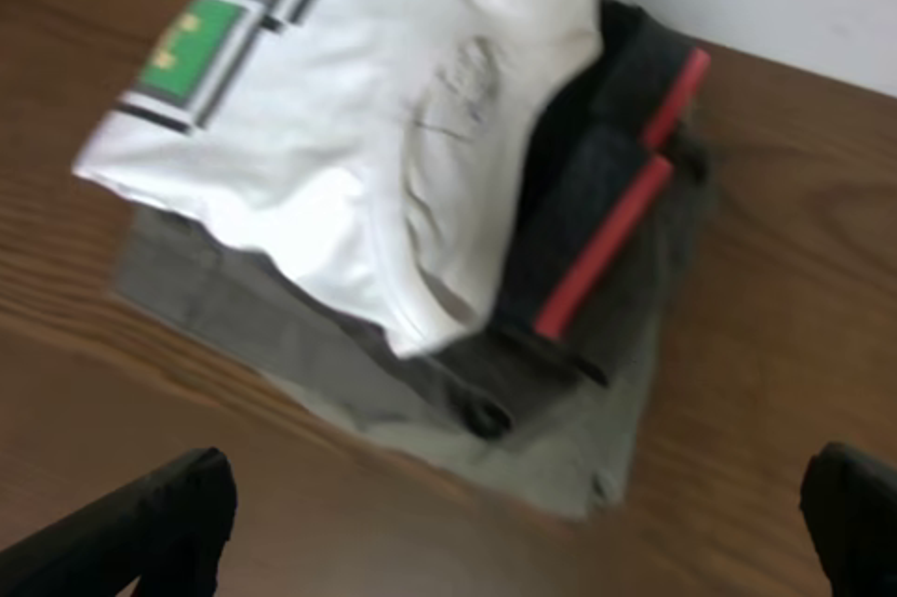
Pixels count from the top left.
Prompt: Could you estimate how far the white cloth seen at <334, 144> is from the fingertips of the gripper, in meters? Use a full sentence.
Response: The straight-line distance between the gripper tips and the white cloth seen at <334, 144> is 0.231 meters.

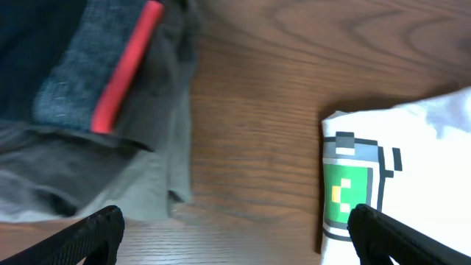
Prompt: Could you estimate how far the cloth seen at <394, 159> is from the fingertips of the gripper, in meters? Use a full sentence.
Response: The straight-line distance between the gripper tips and the cloth seen at <394, 159> is 0.290 meters.

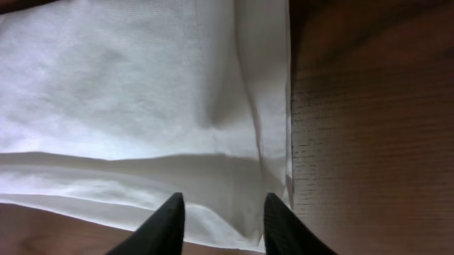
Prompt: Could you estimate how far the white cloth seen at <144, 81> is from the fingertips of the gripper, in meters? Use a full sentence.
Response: The straight-line distance between the gripper tips and the white cloth seen at <144, 81> is 0.081 meters.

